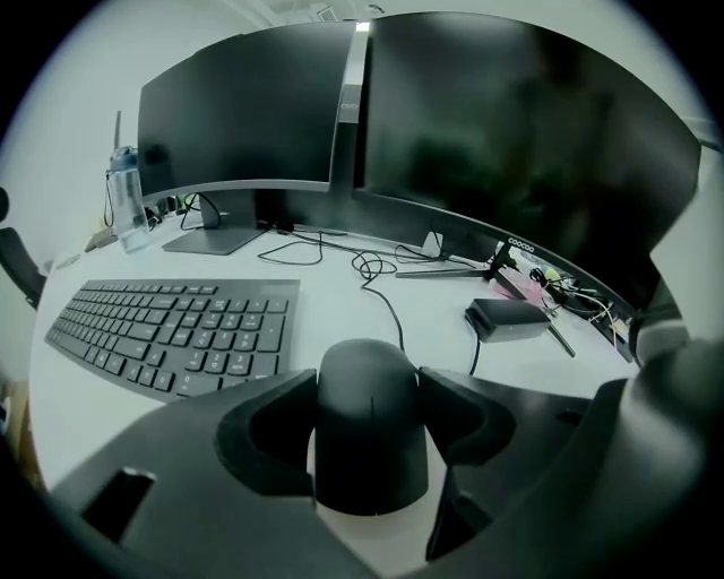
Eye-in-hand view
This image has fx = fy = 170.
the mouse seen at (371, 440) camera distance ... 2.7 inches
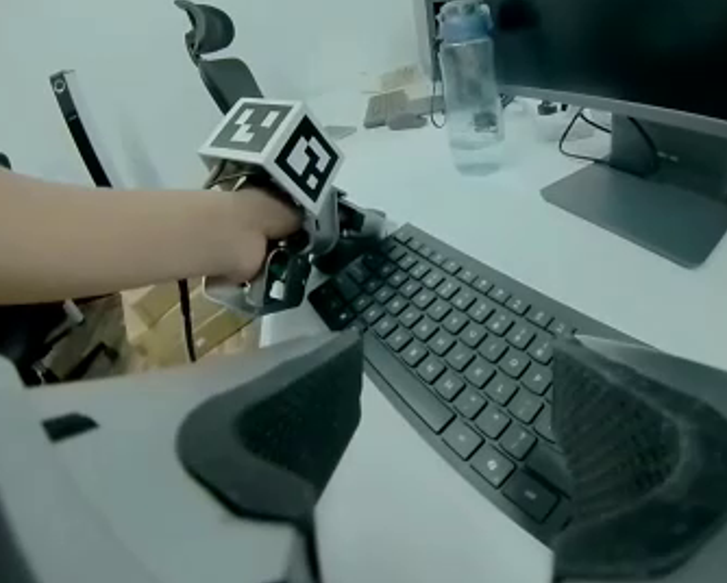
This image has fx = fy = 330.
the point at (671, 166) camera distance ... 10.1 inches
